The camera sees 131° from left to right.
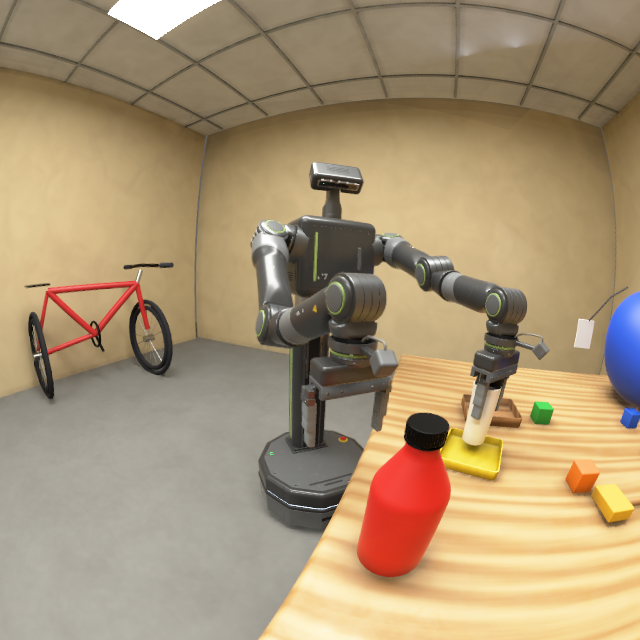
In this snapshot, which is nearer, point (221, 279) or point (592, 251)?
point (592, 251)

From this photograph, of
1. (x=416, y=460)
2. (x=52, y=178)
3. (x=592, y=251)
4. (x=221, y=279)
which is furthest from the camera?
(x=221, y=279)

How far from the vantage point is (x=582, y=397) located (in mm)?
667

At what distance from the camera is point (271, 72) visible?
6.878ft

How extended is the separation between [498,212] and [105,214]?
170.20 inches

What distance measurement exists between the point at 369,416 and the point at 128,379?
2345 millimetres

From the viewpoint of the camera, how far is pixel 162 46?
1377 mm

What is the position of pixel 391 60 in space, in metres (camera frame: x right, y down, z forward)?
(0.684, -2.483, 1.805)

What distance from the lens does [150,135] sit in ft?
8.576

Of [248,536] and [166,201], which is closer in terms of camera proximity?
[248,536]

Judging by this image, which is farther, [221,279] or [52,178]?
[221,279]

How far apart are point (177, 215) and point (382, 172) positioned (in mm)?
2774

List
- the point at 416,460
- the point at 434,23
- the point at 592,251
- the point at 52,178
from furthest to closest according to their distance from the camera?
the point at 592,251, the point at 52,178, the point at 434,23, the point at 416,460

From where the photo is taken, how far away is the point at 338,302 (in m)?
0.351

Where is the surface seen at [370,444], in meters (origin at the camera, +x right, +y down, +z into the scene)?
(0.107, 0.265, 0.550)

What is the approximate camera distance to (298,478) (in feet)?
3.388

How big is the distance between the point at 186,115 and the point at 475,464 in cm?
439.2

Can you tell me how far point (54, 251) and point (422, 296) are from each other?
12.912 feet

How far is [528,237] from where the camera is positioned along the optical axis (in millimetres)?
2324

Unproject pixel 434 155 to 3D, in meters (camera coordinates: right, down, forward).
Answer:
(1.265, -1.817, 2.553)

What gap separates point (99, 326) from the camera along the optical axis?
2.078 meters

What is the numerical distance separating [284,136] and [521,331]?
374.3cm

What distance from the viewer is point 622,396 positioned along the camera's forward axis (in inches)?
22.07
